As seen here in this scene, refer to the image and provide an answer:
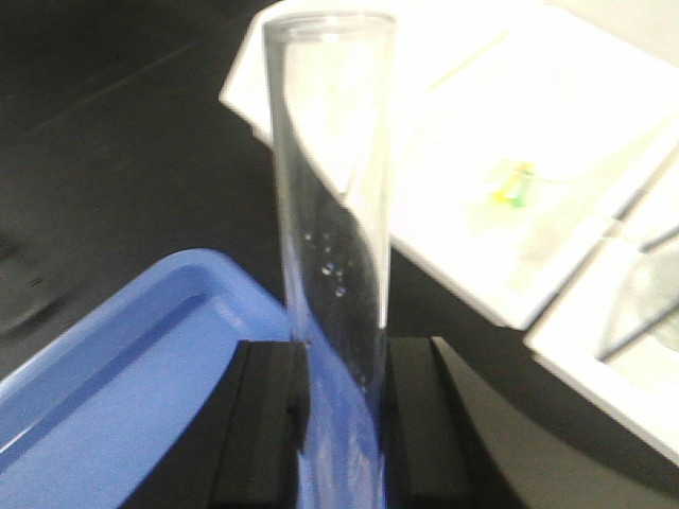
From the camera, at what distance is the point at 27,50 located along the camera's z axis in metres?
0.564

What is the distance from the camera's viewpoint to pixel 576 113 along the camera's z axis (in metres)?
0.457

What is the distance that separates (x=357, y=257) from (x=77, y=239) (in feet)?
1.311

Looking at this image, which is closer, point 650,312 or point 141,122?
point 650,312

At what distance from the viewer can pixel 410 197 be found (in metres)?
0.459

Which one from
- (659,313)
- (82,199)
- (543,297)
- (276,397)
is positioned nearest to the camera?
(276,397)

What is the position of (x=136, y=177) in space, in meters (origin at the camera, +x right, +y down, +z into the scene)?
(-0.180, -0.055, 0.471)

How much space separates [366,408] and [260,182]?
0.390m

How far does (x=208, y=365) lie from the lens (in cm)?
37.4

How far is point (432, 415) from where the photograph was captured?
8.7 cm

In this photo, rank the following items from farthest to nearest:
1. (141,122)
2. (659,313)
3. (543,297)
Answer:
1. (141,122)
2. (659,313)
3. (543,297)

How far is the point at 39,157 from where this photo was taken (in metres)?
0.481

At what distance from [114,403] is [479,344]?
260 mm

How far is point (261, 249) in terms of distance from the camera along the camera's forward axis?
433 mm

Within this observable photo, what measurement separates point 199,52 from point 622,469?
1.772 feet

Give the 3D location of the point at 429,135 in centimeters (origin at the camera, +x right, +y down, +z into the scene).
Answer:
(7.8, -9.0, 45.4)

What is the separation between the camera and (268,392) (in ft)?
0.295

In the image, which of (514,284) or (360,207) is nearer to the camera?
(360,207)

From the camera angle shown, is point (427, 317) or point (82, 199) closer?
point (427, 317)

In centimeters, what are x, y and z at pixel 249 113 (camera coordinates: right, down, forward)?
(-7.3, -10.4, 43.6)

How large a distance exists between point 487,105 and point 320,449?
0.427 meters

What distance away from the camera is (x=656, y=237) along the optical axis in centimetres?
35.9

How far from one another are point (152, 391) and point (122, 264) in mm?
111
